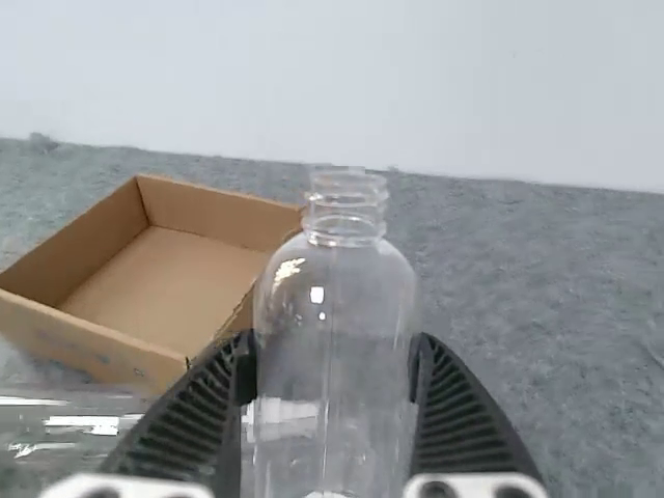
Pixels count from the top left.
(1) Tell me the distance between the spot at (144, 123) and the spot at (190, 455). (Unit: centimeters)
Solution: 53.3 cm or so.
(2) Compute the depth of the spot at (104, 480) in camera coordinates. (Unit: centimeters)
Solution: 7.4 cm from the camera.
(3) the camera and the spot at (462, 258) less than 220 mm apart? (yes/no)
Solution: No
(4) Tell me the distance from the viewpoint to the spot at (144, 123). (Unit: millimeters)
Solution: Its depth is about 543 mm.
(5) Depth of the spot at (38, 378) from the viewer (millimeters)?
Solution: 312 mm from the camera.
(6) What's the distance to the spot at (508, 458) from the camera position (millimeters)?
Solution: It's roughly 82 mm from the lens.
